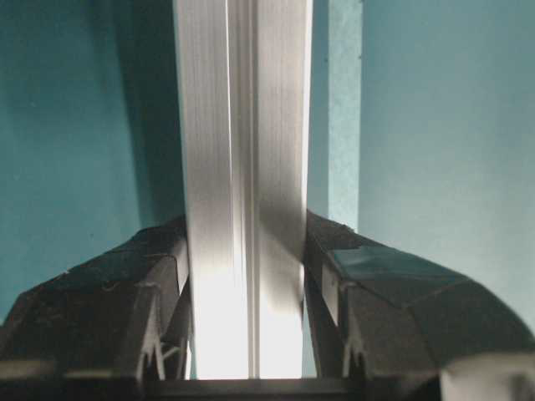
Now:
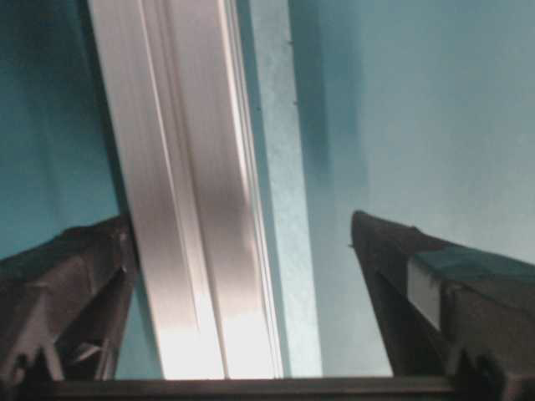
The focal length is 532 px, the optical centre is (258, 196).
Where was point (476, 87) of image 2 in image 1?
[526, 54]
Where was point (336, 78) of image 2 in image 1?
[400, 36]
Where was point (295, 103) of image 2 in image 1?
[360, 56]
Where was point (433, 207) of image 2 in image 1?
[475, 163]
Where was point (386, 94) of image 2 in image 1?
[444, 55]
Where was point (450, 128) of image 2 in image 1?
[498, 91]
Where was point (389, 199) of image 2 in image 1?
[435, 153]
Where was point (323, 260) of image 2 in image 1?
[369, 206]
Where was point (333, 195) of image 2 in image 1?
[384, 146]
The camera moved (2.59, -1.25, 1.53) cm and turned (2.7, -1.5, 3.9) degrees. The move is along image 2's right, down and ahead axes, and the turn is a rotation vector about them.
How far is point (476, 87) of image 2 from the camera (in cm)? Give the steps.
Match in image 1: (526, 54)
Lens distortion: small
With the camera's turn undone = (526, 54) rotated by (-2.7, 1.5, -3.9) degrees = (531, 61)
Parallax in x = 531 - 476 = 55 px
Pixels from centre = 531 - 258 = 273 px
Depth = (focal length × move right - pixels from centre × move ahead) / parallax = (532 × 2.59 - 273 × 1.53) / 55 = (1377.88 - 417.69) / 55 = 960.19 / 55 = 17.5 cm
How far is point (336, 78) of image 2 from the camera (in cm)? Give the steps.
Match in image 1: (400, 36)
Lens distortion: small
With the camera's turn undone = (400, 36) rotated by (-2.7, 1.5, -3.9) degrees = (403, 52)
Parallax in x = 403 - 336 = 67 px
Pixels from centre = 403 - 258 = 145 px
Depth = (focal length × move right - pixels from centre × move ahead) / parallax = (532 × 2.59 - 145 × 1.53) / 67 = (1377.88 - 221.85) / 67 = 1156.03 / 67 = 17.3 cm
